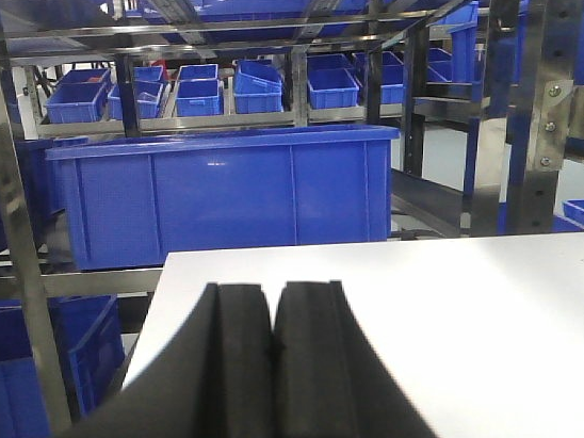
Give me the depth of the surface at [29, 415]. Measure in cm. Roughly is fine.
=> 101 cm
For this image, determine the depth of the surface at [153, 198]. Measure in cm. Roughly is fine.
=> 71 cm
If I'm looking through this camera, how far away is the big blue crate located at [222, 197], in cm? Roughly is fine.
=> 72 cm
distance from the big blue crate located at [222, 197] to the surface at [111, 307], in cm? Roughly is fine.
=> 60 cm
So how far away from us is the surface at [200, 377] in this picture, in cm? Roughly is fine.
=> 8 cm
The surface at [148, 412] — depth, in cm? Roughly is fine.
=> 7 cm
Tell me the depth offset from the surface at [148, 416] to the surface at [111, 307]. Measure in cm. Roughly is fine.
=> 111 cm
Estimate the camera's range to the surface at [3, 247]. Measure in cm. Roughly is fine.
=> 83 cm
